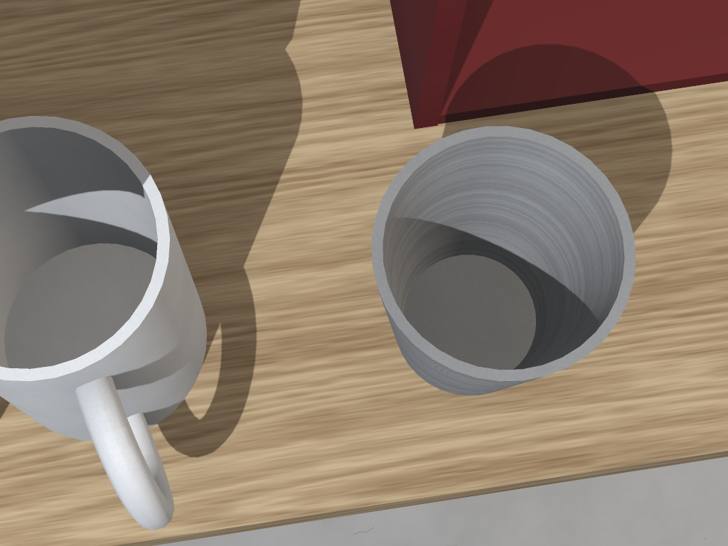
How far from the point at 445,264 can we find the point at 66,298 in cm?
12.4

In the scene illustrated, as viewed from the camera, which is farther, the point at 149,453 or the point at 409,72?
the point at 409,72

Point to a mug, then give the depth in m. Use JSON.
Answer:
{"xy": [87, 293], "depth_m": 0.430}

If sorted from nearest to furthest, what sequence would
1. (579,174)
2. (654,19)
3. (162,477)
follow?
(579,174)
(162,477)
(654,19)

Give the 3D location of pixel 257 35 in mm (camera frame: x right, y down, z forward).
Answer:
(-37, -82, 459)

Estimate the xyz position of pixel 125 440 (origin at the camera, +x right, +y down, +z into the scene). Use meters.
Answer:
(-0.059, 0.042, 0.329)

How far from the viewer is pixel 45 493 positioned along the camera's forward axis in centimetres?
41.8

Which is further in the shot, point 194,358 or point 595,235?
point 194,358

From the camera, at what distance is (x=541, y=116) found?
0.46 m

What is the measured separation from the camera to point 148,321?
1.071 feet

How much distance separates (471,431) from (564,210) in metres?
0.09

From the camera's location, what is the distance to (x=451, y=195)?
39.0cm

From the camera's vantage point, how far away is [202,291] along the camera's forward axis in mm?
436

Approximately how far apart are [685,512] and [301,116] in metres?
0.74

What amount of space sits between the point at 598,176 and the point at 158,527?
0.15 meters

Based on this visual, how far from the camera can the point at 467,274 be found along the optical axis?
0.44 metres

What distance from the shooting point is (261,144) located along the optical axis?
1.474 ft

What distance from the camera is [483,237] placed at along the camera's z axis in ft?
1.39
